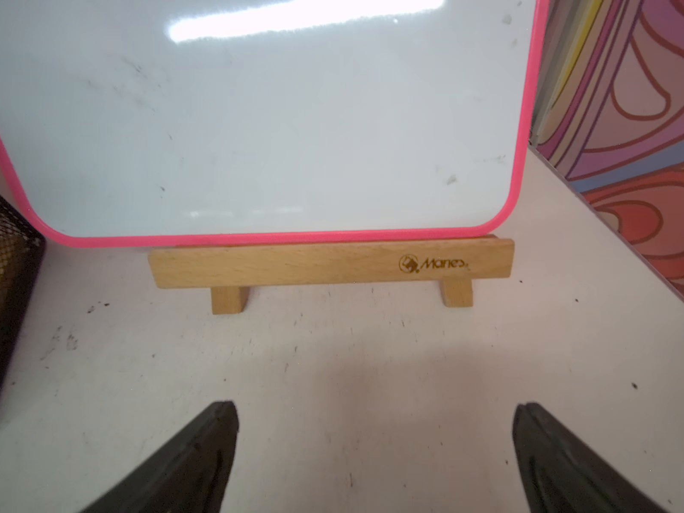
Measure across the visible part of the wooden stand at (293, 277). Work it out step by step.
True size ≈ 20.4 cm
Edge pixels: (156, 283), (511, 270)
Size in pixels = √((511 - 156)² + (283 - 270)²) = 355 px
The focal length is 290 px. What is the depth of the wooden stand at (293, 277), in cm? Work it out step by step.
Distance = focal length · true size / size in pixels = 290 · 20.4 / 355 = 16.7 cm
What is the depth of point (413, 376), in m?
0.17
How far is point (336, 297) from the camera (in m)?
0.20
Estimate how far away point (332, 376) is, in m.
0.17
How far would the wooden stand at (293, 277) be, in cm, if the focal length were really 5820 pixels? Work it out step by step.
Distance = focal length · true size / size in pixels = 5820 · 20.4 / 355 = 334.4 cm
